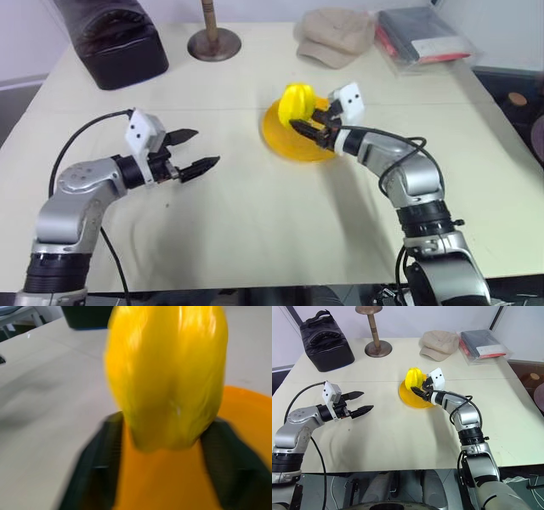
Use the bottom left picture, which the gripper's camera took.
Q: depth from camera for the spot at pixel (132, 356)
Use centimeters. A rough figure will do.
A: 6 cm
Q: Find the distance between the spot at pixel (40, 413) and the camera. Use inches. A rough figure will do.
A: 10 in
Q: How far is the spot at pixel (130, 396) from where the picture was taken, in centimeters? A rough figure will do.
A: 7 cm
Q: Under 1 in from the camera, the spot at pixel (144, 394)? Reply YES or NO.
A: NO
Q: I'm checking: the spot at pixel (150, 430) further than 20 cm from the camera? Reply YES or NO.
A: NO
